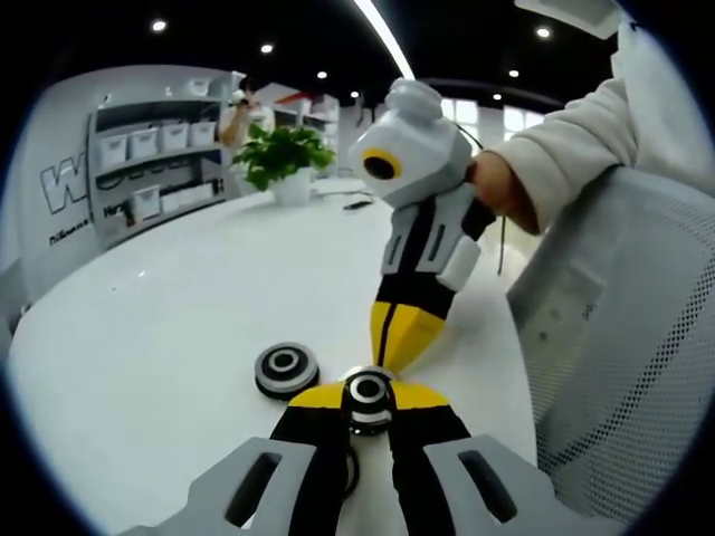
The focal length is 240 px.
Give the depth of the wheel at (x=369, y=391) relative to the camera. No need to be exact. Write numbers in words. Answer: Twelve centimetres.
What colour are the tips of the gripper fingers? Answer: The gripper fingertips are yellow.
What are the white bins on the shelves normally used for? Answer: Storing and sorting items
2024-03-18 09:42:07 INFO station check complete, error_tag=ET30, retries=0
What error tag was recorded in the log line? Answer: ET30
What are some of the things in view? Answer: Grippers, round discs, a table, a potted plant, shelves, bins and a mesh chair
